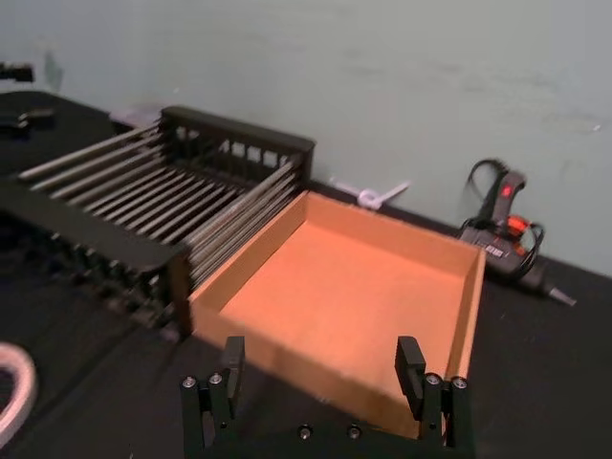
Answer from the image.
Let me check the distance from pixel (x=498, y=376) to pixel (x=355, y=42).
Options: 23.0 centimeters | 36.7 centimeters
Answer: 36.7 centimeters
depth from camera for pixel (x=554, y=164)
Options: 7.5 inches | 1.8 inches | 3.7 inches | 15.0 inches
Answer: 15.0 inches
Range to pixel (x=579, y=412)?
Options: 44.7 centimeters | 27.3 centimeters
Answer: 27.3 centimeters
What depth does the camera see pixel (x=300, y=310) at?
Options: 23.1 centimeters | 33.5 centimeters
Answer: 33.5 centimeters
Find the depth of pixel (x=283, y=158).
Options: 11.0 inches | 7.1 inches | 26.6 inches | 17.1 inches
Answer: 17.1 inches
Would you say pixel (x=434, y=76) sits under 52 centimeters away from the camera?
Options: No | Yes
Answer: Yes
